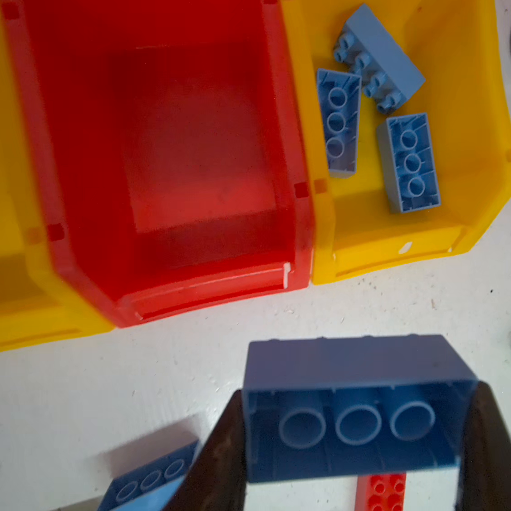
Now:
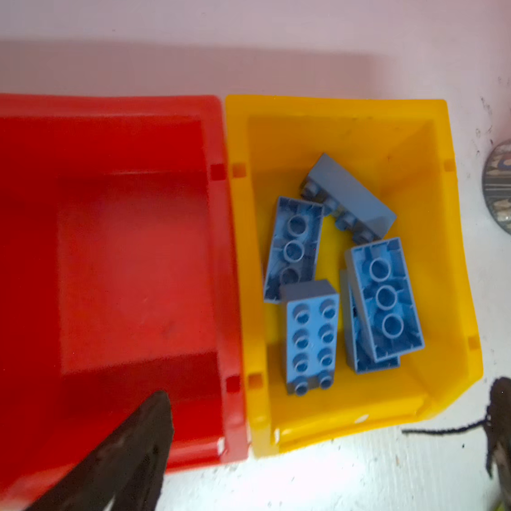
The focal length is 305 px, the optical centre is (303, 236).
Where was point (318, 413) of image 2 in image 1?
[368, 242]
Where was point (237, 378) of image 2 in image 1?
[304, 184]
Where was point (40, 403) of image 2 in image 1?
[126, 248]
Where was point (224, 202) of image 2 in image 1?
[279, 25]
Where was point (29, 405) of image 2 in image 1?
[119, 244]
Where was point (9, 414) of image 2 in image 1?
[108, 243]
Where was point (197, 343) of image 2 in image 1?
[249, 204]
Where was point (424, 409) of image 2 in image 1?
[460, 239]
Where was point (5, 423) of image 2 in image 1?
[107, 249]
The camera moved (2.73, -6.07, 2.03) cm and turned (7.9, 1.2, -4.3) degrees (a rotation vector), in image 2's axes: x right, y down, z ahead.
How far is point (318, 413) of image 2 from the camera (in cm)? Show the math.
Match in image 1: (368, 242)
Lens distortion: small, but non-square pixels can throw off triangulation
Depth ~ 17.4 cm
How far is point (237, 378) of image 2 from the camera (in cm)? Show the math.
Match in image 1: (304, 184)
Lens distortion: small, but non-square pixels can throw off triangulation
Depth ~ 13.3 cm
